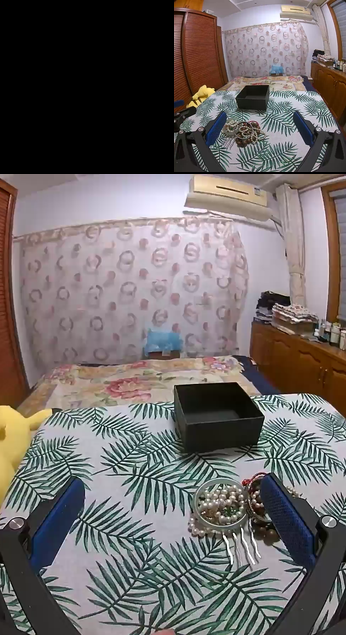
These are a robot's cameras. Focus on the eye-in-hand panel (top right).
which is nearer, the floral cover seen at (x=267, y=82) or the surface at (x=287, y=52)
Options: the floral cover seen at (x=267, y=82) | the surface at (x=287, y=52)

the floral cover seen at (x=267, y=82)

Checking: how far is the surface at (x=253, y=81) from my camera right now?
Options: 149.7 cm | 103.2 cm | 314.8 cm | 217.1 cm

149.7 cm

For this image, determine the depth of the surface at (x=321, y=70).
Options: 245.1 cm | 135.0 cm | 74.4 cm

135.0 cm

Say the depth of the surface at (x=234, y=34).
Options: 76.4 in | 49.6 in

76.4 in

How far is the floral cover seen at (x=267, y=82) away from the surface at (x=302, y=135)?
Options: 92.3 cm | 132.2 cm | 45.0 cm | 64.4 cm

132.2 cm

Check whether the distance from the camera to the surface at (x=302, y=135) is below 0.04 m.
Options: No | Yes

No

